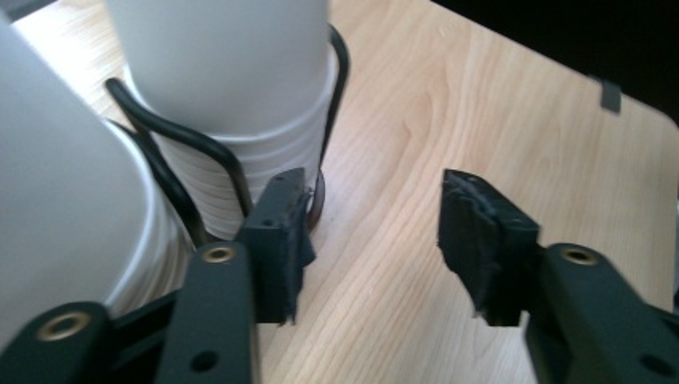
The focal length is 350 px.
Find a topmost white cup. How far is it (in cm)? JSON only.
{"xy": [228, 56], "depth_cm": 10.6}
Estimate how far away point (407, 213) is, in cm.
27.3
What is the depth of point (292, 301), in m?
0.083
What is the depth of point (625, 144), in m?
0.351
